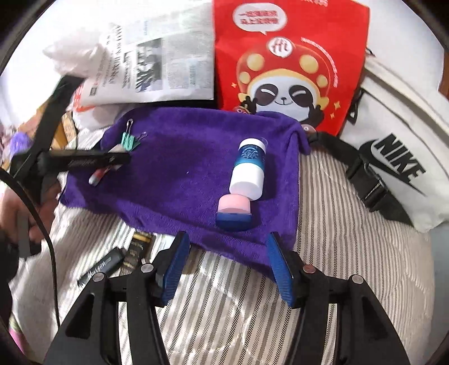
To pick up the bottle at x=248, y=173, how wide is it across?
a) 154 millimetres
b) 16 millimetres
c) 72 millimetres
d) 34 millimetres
d
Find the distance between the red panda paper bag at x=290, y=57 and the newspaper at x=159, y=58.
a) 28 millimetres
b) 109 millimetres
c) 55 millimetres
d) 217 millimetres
d
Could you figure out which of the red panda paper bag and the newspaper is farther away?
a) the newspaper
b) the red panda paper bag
a
